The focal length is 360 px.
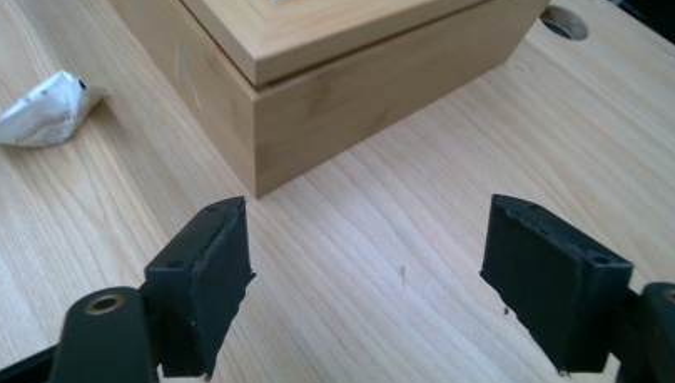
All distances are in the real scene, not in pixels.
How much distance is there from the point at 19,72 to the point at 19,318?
138 mm

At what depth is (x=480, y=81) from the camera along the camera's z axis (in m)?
0.269

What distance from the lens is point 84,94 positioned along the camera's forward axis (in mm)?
175

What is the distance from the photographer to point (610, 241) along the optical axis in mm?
218

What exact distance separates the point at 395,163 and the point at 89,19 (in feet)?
0.699

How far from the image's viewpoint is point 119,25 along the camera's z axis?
0.230 m

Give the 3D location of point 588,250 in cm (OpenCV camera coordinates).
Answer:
(4.7, 1.1, 6.8)

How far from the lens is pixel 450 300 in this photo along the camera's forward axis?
18.1 cm

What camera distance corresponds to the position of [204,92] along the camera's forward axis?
0.168 meters

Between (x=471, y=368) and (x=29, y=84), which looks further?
(x=29, y=84)

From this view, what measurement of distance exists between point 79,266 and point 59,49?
0.139 meters

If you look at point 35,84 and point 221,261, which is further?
point 35,84

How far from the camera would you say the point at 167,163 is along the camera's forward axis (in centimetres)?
18.9

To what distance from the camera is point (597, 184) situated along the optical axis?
239 mm

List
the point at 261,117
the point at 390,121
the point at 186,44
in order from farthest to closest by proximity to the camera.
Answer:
the point at 390,121
the point at 186,44
the point at 261,117

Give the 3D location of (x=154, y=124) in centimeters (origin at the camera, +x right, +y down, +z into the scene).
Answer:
(-10.1, -3.7, 19.9)
